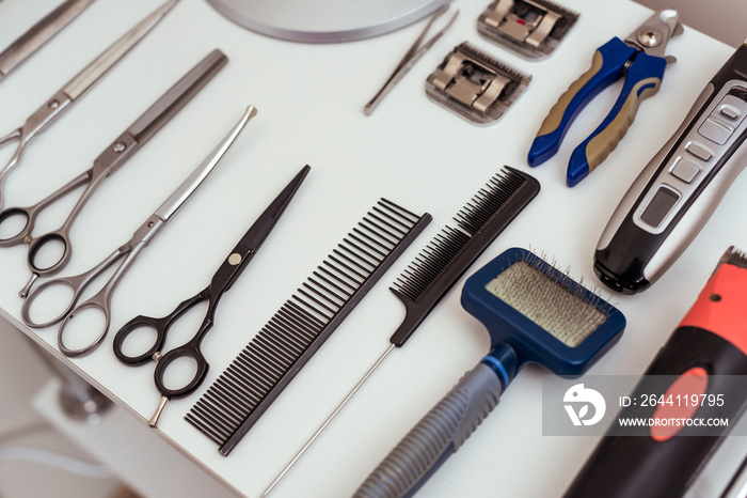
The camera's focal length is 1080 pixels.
Question: How far do you reckon the grooming scissor at pixel x=206, y=294 is from the fine tooth comb at pixel x=304, y=323?
[A] 95 mm
[B] 157 mm
[C] 35 mm
[D] 58 mm
Answer: D

Question: Quick check: width of the fine tooth comb at pixel x=304, y=323?
[A] 30 mm
[B] 52 mm
Answer: A

